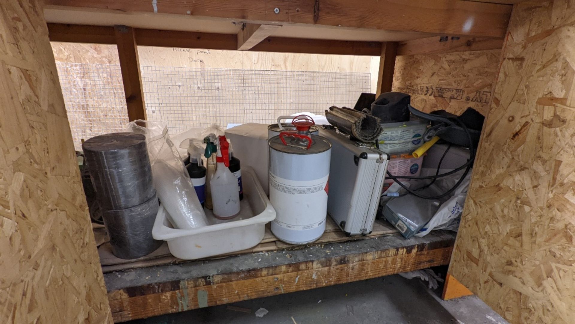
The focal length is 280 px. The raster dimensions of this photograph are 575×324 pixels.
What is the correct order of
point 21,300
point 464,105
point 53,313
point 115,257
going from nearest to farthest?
point 21,300 < point 53,313 < point 115,257 < point 464,105

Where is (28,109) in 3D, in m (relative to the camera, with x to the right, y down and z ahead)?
(-0.44, -0.09, 0.47)

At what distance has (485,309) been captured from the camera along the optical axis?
1127 mm

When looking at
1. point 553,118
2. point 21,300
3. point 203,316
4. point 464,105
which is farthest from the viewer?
point 464,105

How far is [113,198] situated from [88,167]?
0.11 meters

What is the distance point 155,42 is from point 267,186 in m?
1.00

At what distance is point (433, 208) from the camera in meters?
1.10

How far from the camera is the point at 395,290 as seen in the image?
121 centimetres

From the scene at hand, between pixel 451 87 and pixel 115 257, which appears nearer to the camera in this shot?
pixel 115 257

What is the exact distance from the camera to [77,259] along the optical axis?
0.60 metres

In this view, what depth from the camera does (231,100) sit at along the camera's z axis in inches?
103

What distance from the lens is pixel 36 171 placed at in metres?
0.49

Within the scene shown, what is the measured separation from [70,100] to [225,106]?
4.26ft

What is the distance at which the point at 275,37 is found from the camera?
164cm

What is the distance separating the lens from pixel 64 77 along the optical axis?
2355 millimetres

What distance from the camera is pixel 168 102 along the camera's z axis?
96.2 inches

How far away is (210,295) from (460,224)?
2.86 feet

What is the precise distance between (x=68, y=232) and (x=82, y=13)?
968 mm

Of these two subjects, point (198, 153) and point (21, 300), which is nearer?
point (21, 300)

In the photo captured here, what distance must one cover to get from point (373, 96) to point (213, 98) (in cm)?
149

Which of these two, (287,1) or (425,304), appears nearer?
(287,1)

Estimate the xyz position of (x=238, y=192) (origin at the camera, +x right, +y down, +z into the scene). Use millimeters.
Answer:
(-181, 113, 1036)

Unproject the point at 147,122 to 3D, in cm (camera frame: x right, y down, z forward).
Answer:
(-68, -19, 135)
